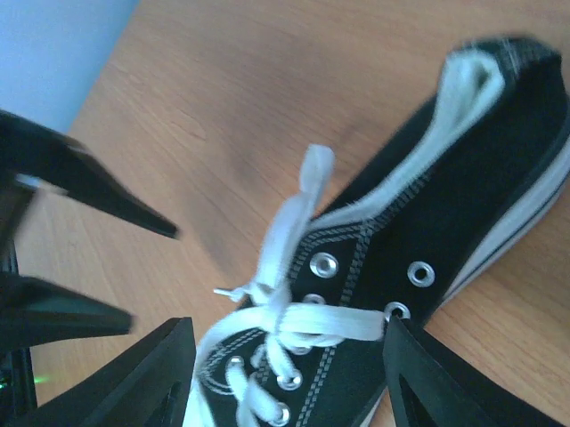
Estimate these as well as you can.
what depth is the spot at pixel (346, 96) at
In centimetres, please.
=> Roughly 21.3 centimetres.
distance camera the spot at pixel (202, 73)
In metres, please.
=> Roughly 0.323 metres.
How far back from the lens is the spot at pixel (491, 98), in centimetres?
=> Roughly 10.4 centimetres.
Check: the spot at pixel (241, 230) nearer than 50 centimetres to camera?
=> Yes.
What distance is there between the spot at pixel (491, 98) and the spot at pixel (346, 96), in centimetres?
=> Roughly 11.8 centimetres.
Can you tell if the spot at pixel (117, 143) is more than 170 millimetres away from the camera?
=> Yes.
